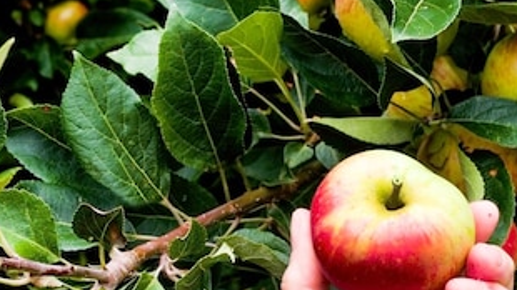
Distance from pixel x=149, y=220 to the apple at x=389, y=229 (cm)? 15.9 cm
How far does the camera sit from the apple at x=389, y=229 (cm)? 63.5 cm
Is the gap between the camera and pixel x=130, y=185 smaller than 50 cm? nope
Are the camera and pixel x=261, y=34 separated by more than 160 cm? nope
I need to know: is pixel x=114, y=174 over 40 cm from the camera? yep
